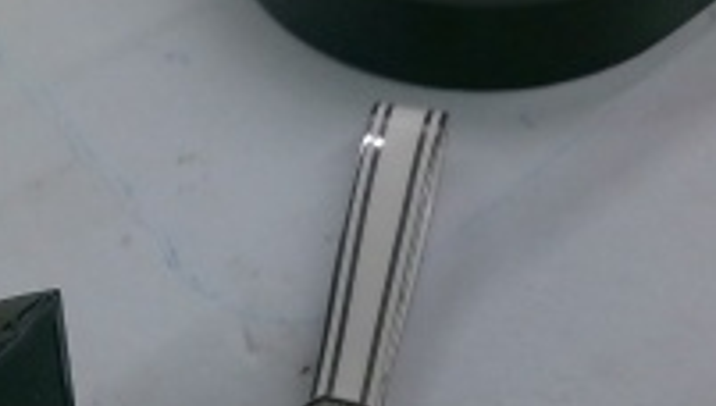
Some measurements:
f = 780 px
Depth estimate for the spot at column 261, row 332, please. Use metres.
0.173 m
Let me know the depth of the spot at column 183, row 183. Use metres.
0.196 m
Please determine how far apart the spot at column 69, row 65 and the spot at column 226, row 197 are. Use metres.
0.065 m
